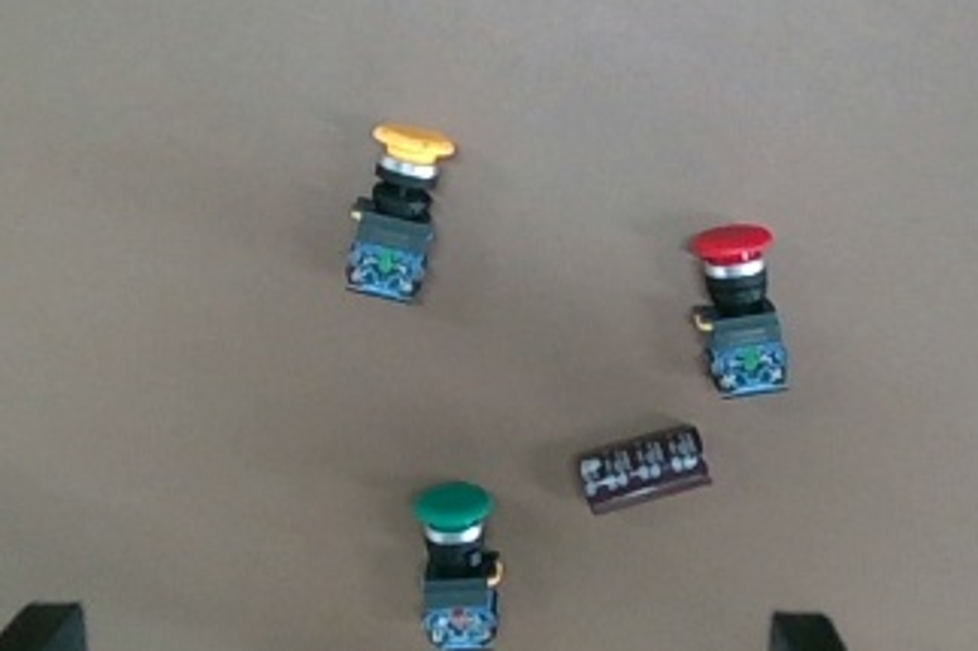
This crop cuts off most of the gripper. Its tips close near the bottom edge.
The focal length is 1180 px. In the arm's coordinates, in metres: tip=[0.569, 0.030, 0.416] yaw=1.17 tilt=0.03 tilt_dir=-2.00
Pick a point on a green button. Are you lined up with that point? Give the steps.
Green button: at (452, 507)
Going straight down, the gripper lands at: (510, 239)
Error right in the image ≈ -0.029 m
Error up in the image ≈ -0.131 m
Image right, in the arm's axes = (cos(yaw), sin(yaw)) = (cos(1.17), sin(1.17)) = (0.390, 0.921)
Image up, in the arm's axes = (-sin(yaw), cos(yaw)) = (-0.921, 0.390)
Move = error right × image right + error up × image up = -0.029 × (0.390, 0.921) + (-0.131) × (-0.921, 0.390) = (0.109, -0.078) m
Target = tip + move = (0.569, 0.030) + (0.109, -0.078) = (0.678, -0.048) m
Length of the move = √(0.109² + (-0.078)²) = 0.134 m
Lined up (within 0.02 m)? 0.134 ≥ 0.02, so no
